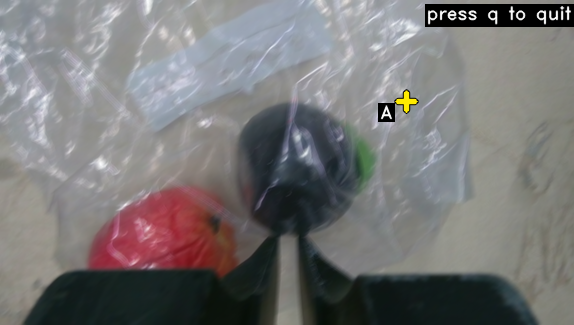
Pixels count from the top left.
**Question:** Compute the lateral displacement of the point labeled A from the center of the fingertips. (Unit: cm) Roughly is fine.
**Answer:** right 8

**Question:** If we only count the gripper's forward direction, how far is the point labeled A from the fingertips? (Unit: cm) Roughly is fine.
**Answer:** 8

